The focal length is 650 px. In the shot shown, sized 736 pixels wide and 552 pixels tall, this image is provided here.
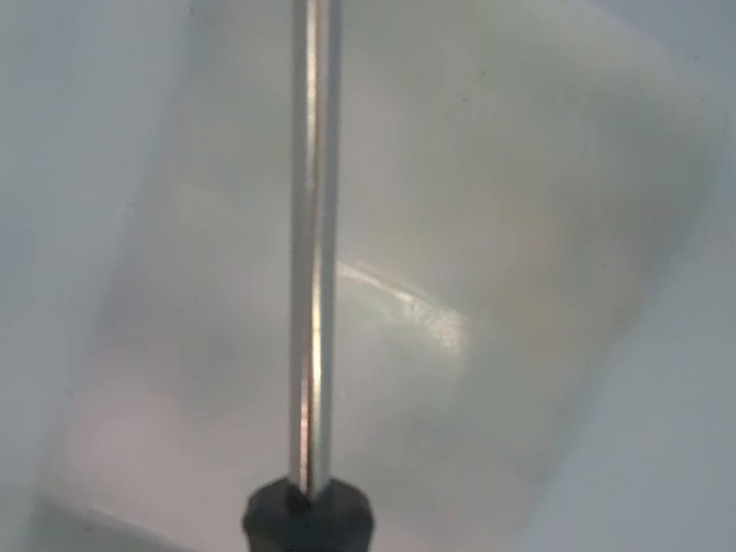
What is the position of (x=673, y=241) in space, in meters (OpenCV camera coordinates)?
(0.058, -0.005, 0.140)

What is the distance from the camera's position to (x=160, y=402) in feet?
0.408

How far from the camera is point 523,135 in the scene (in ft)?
0.433

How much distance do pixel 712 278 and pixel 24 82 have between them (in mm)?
137

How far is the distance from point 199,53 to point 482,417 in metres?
0.086

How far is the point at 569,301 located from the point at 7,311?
0.365ft

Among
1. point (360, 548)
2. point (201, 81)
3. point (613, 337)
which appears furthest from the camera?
point (613, 337)

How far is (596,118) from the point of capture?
13.4 centimetres

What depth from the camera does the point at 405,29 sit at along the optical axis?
125 mm

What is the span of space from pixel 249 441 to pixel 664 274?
0.088 meters

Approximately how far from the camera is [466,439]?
138 mm

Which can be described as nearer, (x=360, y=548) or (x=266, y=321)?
(x=360, y=548)

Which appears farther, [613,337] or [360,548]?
[613,337]

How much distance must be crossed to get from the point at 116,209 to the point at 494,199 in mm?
72

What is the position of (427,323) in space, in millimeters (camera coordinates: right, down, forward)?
(11, 10, 133)

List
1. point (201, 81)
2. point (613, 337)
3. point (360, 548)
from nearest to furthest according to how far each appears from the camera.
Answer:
point (360, 548) < point (201, 81) < point (613, 337)

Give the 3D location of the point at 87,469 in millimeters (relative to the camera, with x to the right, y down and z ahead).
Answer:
(-58, 37, 123)

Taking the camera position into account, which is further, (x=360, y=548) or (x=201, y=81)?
(x=201, y=81)

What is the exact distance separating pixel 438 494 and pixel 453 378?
24mm

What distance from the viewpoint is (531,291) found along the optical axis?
0.136 meters

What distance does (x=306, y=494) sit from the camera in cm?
7.5

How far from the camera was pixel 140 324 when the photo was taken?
12.2 centimetres

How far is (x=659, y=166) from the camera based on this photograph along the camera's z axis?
0.137 metres
